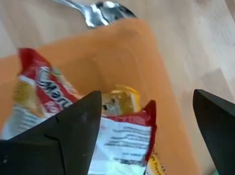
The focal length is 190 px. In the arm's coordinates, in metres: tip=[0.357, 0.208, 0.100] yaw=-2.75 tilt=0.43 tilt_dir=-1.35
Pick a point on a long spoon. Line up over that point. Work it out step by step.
Long spoon: pixel (95, 11)
Going straight down, the gripper lands at: (137, 92)
Gap right in the picture ≈ -0.044 m
Gap up in the picture ≈ 0.084 m
Picture right, in the arm's axes = (cos(yaw), sin(yaw)) = (cos(-2.75), sin(-2.75)) = (-0.924, -0.382)
Picture up, in the arm's axes = (-sin(yaw), cos(yaw)) = (0.382, -0.924)
Move = gap right × picture right + gap up × picture up = -0.044 × (-0.924, -0.382) + 0.084 × (0.382, -0.924) = (0.073, -0.061) m
Target = tip + move = (0.357, 0.208) + (0.073, -0.061) = (0.430, 0.147) m
Distance to move = √(0.073² + (-0.061)²) = 0.095 m
Lined up before the move (within 0.02 m)? 0.095 ≥ 0.02, so no
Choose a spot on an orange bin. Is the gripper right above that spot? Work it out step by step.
Orange bin: pixel (140, 51)
Going straight down, the gripper lands at: (137, 92)
Gap right in the picture ≈ 0.005 m
Gap up in the picture ≈ 0.044 m
Picture right, in the arm's axes = (cos(yaw), sin(yaw)) = (cos(-2.75), sin(-2.75)) = (-0.924, -0.382)
Picture up, in the arm's axes = (-sin(yaw), cos(yaw)) = (0.382, -0.924)
Move = gap right × picture right + gap up × picture up = 0.005 × (-0.924, -0.382) + 0.044 × (0.382, -0.924) = (0.012, -0.043) m
Target = tip + move = (0.357, 0.208) + (0.012, -0.043) = (0.369, 0.165) m
Distance to move = √(0.012² + (-0.043)²) = 0.045 m
Lined up (within 0.02 m)? 0.045 ≥ 0.02, so no
